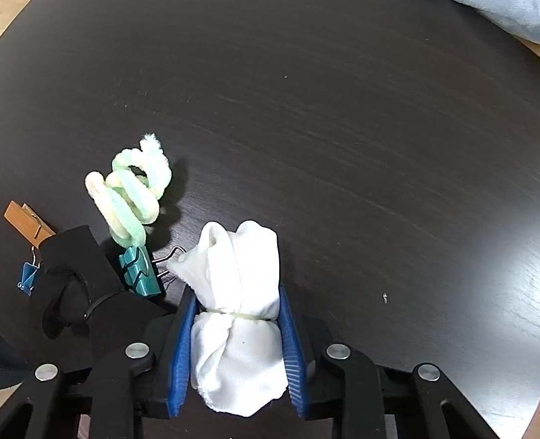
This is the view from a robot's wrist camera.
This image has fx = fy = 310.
Measured from the camera, the blue clip seen at (27,277) is twelve centimetres away.
The range from the camera to the black cloth seen at (77,289) is eleven centimetres.
Comparing how far the pale green fuzzy coil seen at (131,200) and the surface at (330,355) are from the camera, the farther is the pale green fuzzy coil seen at (131,200).
Taking depth into account, the pale green fuzzy coil seen at (131,200) and the black cloth seen at (77,289) are five centimetres apart.
